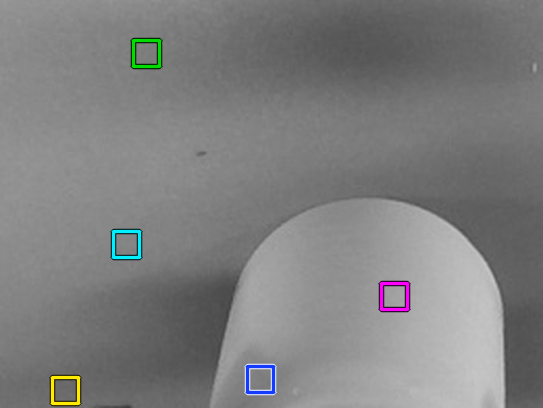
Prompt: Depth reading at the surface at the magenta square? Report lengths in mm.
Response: 173

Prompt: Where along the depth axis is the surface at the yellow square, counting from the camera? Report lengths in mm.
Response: 247

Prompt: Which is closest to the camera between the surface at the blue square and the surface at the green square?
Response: surface at the blue square

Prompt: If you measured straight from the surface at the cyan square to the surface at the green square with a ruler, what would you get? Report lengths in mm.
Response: 53

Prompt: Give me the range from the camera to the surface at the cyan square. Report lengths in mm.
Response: 233

